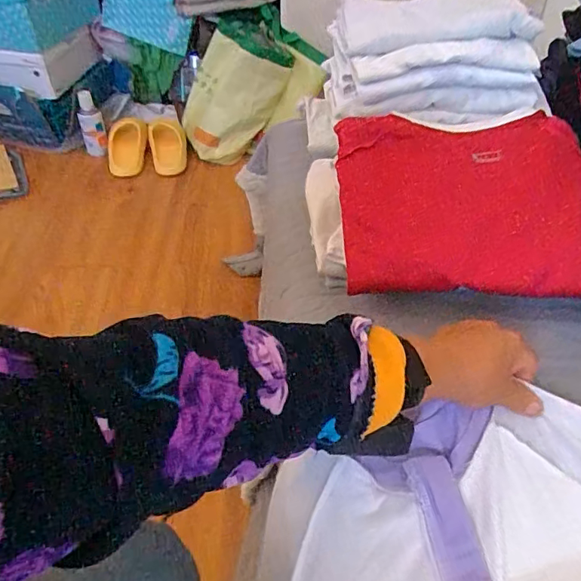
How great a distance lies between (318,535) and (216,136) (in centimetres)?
129.8

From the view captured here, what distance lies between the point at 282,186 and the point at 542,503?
742 mm

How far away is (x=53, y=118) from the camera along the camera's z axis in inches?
59.20

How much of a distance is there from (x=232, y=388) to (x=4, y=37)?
168.6cm

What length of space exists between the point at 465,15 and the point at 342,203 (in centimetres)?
28.2

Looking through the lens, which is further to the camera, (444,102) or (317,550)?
(444,102)

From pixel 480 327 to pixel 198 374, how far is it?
0.271 meters

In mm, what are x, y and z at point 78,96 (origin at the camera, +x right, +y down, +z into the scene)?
(-591, -540, 1427)

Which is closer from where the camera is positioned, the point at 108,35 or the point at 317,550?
the point at 317,550

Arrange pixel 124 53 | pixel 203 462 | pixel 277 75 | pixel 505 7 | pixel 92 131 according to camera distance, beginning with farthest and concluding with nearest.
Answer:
1. pixel 124 53
2. pixel 92 131
3. pixel 277 75
4. pixel 505 7
5. pixel 203 462

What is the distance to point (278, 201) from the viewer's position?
102.8 centimetres

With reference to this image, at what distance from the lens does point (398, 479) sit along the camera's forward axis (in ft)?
1.262

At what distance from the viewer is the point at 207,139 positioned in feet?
5.001

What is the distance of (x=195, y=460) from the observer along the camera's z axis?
233 millimetres

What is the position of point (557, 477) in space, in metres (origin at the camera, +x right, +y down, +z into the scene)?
(0.210, 0.147, 0.390)

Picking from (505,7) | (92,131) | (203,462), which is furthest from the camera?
(92,131)

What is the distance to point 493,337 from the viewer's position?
406 millimetres

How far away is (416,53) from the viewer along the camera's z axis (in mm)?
565

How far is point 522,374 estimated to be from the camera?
41.9cm

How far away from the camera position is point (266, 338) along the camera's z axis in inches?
10.56

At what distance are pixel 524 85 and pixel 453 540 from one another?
508mm

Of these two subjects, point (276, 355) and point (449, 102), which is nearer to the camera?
point (276, 355)

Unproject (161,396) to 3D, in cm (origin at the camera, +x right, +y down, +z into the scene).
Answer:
(-5.4, 4.5, 21.8)
